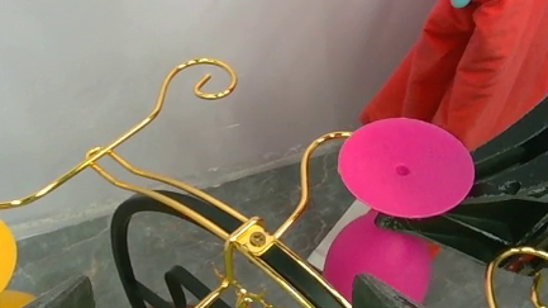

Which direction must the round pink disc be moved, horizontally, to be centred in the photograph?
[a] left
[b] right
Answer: a
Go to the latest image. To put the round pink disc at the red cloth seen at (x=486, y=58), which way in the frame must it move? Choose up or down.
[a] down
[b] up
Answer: b
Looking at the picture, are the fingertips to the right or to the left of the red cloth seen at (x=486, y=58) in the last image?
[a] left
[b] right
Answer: a
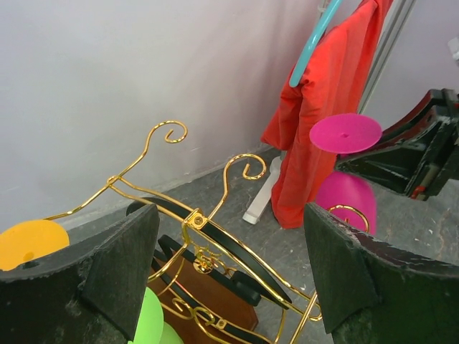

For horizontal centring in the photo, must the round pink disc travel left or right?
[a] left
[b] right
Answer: a
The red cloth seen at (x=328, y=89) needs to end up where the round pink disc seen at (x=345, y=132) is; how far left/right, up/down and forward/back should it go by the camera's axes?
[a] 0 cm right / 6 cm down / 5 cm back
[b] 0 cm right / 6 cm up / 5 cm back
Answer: a
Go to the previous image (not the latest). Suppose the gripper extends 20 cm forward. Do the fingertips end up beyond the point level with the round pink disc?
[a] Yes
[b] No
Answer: a
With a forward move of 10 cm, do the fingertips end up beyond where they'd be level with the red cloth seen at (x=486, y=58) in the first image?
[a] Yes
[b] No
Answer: b
